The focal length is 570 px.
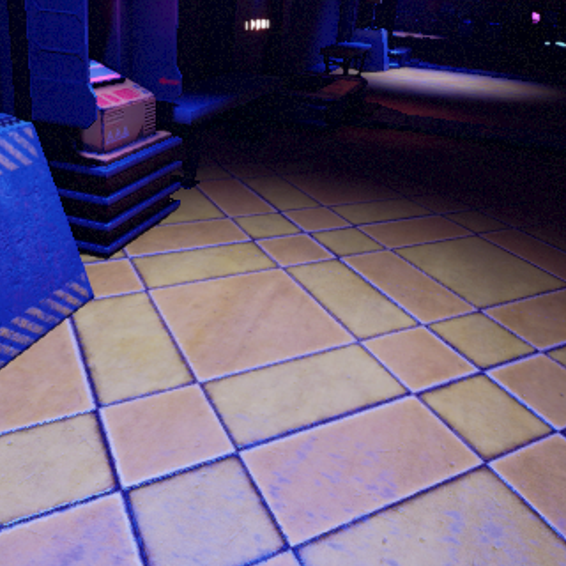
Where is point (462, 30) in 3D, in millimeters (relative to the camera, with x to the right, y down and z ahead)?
(10313, -14476, 30321)

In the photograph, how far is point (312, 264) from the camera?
12.5ft

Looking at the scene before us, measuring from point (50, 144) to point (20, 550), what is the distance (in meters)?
2.37

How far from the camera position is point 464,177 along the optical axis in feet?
19.3

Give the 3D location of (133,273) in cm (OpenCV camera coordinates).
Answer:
(-91, -8, 351)

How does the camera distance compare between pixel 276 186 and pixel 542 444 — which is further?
pixel 276 186

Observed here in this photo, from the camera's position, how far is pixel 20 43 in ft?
10.2

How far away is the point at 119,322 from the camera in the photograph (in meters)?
3.04

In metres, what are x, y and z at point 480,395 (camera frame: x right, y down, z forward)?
(0.92, 0.50, 2.77)

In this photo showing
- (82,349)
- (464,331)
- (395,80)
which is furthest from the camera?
(395,80)

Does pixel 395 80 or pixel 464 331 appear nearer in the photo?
pixel 464 331

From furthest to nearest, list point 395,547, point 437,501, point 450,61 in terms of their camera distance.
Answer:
point 450,61 → point 437,501 → point 395,547

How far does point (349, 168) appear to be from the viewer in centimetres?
584

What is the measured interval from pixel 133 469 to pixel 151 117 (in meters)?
2.46

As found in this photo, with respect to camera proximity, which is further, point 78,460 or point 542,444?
point 542,444

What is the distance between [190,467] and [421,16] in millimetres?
47553

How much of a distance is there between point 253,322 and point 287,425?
0.77 meters

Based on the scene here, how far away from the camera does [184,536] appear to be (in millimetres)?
2020

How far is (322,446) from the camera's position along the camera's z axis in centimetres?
241

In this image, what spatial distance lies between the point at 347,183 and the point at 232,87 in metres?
1.53

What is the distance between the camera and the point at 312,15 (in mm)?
11763

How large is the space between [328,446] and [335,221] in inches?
94.4

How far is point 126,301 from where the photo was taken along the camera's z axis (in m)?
3.23
